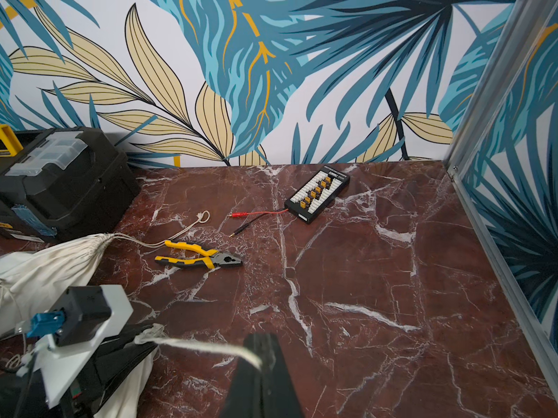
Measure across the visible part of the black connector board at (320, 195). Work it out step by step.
Physical size ≈ 6.7 cm
Endpoints: (307, 182), (329, 203)
Size in the image = sqrt((329 - 307)^2 + (203 - 182)^2) = 30 px
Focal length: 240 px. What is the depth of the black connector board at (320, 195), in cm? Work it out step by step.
Depth = focal length * physical size / size in the image = 240 * 6.7 / 30 = 53.6 cm
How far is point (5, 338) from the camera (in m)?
0.422
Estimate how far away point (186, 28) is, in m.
0.446
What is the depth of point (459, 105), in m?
0.476
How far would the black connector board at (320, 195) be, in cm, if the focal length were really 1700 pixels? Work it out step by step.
Depth = focal length * physical size / size in the image = 1700 * 6.7 / 30 = 379.7 cm
